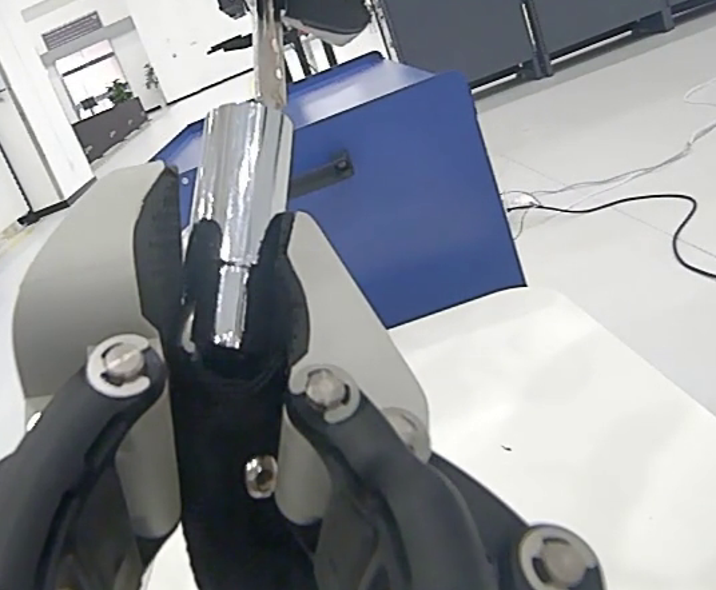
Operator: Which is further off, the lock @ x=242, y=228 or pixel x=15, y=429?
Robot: pixel x=15, y=429
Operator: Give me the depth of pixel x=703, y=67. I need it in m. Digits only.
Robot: 3.21
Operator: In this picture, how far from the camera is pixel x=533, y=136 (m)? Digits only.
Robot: 3.17
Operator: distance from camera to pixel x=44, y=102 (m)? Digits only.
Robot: 6.29
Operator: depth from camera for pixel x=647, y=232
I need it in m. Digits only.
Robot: 2.00
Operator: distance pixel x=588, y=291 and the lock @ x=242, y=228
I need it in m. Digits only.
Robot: 1.83
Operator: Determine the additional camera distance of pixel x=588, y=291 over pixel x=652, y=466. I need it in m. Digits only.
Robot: 1.42
